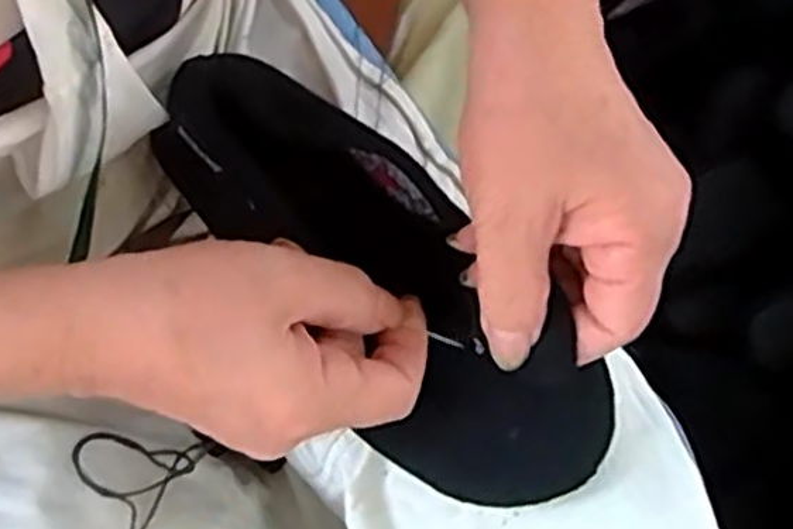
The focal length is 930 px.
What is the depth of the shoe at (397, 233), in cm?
36.2
